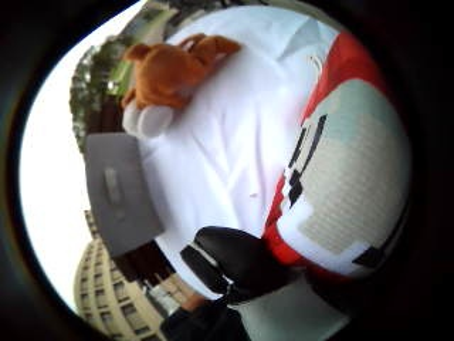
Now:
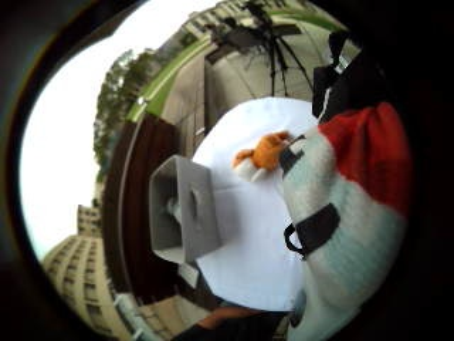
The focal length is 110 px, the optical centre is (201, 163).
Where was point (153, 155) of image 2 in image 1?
hidden
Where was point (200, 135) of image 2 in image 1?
hidden
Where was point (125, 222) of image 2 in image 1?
hidden
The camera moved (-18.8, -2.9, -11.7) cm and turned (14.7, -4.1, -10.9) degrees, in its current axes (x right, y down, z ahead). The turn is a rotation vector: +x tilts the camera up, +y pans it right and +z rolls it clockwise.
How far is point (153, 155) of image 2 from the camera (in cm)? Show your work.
In image 1: hidden, so can't triangulate
Estimated depth ~ 121.7 cm
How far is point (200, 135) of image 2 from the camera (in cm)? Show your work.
In image 1: hidden, so can't triangulate
Estimated depth ~ 108.0 cm
